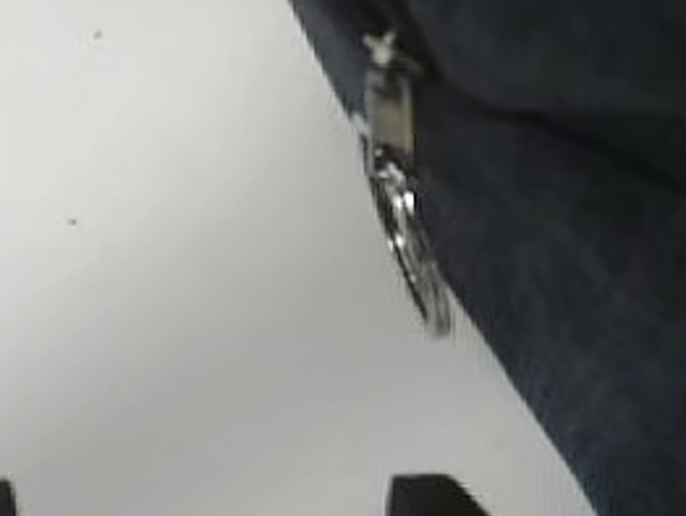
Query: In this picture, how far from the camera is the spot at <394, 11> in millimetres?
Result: Around 107 mm.
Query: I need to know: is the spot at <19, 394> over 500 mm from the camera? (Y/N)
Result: N.
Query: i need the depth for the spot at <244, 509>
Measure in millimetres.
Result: Around 205 mm.
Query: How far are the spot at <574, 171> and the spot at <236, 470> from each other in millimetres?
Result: Around 99 mm.
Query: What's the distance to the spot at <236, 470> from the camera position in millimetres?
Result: Around 208 mm.
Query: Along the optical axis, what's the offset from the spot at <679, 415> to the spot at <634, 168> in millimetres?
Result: Around -20 mm.
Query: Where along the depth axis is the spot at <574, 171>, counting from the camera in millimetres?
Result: Around 128 mm.
